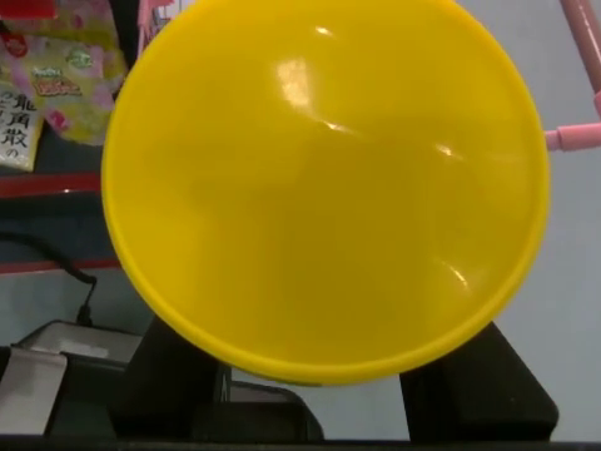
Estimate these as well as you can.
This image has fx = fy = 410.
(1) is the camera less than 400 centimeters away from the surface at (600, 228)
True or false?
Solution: True.
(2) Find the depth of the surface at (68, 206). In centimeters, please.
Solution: The camera sees the surface at (68, 206) at a depth of 111.4 centimeters.
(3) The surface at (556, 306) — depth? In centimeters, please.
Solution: The range from the camera to the surface at (556, 306) is 138.4 centimeters.
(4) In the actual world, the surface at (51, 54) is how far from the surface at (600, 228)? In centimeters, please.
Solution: The distance of the surface at (51, 54) from the surface at (600, 228) is about 169.6 centimeters.
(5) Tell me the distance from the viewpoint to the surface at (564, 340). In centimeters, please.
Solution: The range from the camera to the surface at (564, 340) is 136.4 centimeters.
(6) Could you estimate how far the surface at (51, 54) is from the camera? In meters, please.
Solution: The range from the camera to the surface at (51, 54) is 0.611 meters.
